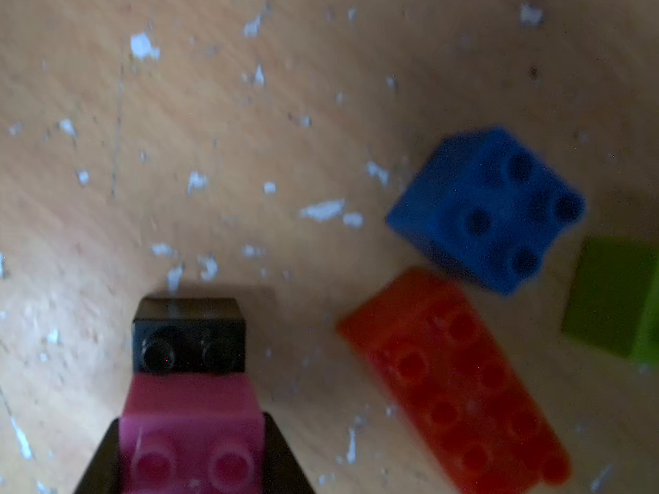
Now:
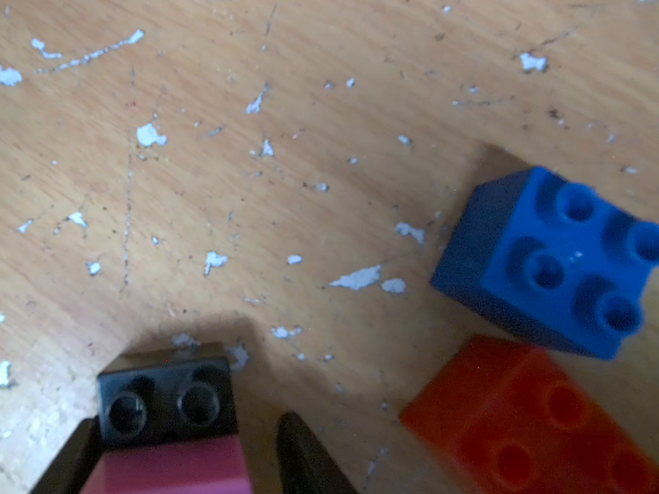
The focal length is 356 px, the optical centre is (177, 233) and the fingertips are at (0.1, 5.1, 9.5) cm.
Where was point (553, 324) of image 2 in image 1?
[472, 265]
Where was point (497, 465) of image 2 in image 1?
[399, 365]
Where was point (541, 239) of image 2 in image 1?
[480, 194]
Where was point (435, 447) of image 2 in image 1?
[357, 350]
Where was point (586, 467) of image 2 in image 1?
[464, 371]
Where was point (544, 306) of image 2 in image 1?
[468, 249]
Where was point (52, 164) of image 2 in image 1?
[41, 66]
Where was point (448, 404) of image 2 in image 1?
[375, 319]
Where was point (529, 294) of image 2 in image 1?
[459, 239]
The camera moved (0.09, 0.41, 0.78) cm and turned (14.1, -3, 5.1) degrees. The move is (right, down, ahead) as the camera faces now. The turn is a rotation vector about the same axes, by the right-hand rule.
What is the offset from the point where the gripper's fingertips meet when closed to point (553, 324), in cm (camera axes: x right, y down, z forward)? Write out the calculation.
Match in image 1: (472, 265)
Lens distortion: small, but non-square pixels can throw off triangulation
Depth ~ 8.0 cm
Right of the camera ~ 8.5 cm
Down from the camera ~ 1.9 cm
From the fingertips = (right, down, depth) - fingertips = (8.5, 1.9, 8.0) - (0.1, 5.1, 9.5) = (8.4, -3.2, -1.5) cm
Is that point where the fingertips would close? no
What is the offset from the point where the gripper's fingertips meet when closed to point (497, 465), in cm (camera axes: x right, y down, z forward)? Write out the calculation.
Match in image 1: (399, 365)
Lens distortion: small, but non-square pixels can throw off triangulation
Depth ~ 7.5 cm
Right of the camera ~ 6.8 cm
Down from the camera ~ 4.6 cm
From the fingertips = (right, down, depth) - fingertips = (6.8, 4.6, 7.5) - (0.1, 5.1, 9.5) = (6.7, -0.5, -2.0) cm
Is that point where the fingertips would close? no
